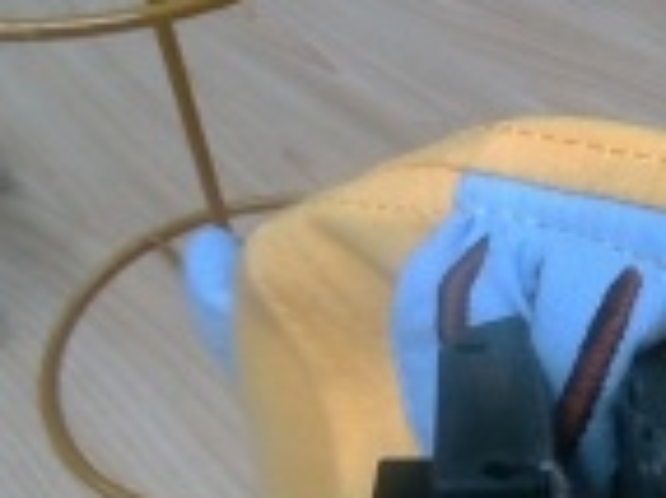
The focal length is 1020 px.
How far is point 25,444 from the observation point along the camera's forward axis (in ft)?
1.21

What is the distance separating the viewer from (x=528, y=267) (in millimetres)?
111

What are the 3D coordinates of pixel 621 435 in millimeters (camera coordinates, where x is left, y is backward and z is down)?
(-27, -90, 17)

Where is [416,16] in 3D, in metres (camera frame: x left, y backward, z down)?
(-0.045, -0.539, -0.119)

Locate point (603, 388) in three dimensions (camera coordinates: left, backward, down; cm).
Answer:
(-2.6, -9.6, 1.4)

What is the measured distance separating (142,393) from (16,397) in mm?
47

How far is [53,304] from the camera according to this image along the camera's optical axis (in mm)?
420

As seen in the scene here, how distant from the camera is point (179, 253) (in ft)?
1.41

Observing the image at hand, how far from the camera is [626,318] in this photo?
0.324ft

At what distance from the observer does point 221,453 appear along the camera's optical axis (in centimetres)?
35.1

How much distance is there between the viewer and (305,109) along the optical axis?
19.41 inches

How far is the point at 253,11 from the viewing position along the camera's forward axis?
0.56 metres

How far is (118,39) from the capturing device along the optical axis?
56.3 cm
